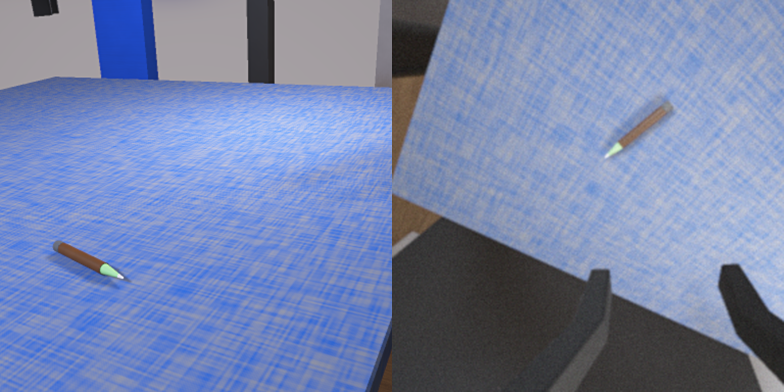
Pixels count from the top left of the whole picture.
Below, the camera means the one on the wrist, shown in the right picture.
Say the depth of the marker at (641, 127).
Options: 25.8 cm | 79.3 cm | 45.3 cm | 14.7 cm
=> 25.8 cm
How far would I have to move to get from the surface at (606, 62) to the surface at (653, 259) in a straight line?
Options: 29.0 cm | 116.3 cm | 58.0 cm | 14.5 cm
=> 29.0 cm
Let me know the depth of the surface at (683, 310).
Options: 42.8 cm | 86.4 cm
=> 42.8 cm
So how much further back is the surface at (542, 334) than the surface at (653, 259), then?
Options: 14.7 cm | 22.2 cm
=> 22.2 cm
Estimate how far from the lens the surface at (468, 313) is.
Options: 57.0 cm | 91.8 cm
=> 57.0 cm
